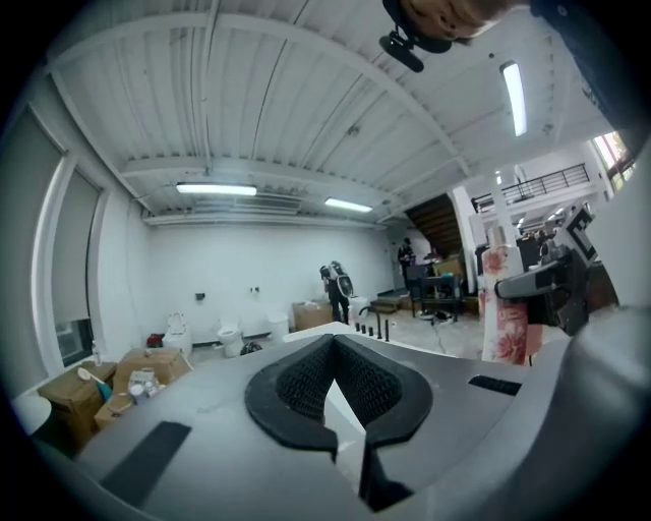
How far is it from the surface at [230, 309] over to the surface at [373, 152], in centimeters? 385.4cm
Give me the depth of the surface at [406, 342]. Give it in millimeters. 2055mm
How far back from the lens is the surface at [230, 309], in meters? 2.763m
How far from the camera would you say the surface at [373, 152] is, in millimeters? 1976mm
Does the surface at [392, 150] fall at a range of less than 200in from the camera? yes
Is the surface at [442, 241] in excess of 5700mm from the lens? no
